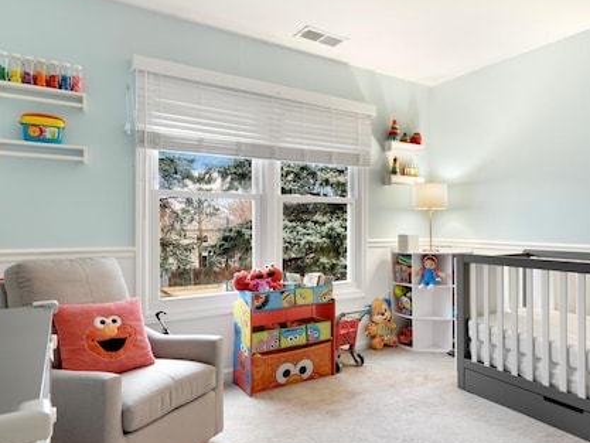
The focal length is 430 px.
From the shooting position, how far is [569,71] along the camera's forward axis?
2858 millimetres

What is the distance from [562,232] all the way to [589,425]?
1.42m

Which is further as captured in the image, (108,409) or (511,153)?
(511,153)

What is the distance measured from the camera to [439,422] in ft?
7.26

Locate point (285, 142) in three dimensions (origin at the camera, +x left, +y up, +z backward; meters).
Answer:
(0.06, 0.59, -3.27)

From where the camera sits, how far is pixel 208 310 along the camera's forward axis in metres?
3.00

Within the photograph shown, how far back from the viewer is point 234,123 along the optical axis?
3.07 meters

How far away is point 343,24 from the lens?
288 cm

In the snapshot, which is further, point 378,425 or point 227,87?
point 227,87

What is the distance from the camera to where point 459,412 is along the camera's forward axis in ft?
7.59

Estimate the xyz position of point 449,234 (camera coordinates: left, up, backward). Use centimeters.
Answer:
(-143, -12, -382)

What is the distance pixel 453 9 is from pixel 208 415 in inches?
105

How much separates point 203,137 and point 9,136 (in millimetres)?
1017

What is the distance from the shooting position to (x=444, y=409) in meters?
2.36

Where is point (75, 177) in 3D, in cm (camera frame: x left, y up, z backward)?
(122, 25, -264)

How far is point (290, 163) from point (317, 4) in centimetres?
117

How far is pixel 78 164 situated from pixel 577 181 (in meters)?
3.20

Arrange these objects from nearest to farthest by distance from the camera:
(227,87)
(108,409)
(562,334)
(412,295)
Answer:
1. (108,409)
2. (562,334)
3. (227,87)
4. (412,295)

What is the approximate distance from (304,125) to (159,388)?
217cm

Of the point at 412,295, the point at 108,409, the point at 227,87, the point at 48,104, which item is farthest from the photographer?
the point at 412,295

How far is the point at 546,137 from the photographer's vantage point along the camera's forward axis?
3.00 meters

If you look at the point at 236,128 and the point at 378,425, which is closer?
the point at 378,425

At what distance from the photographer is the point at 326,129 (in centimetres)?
346
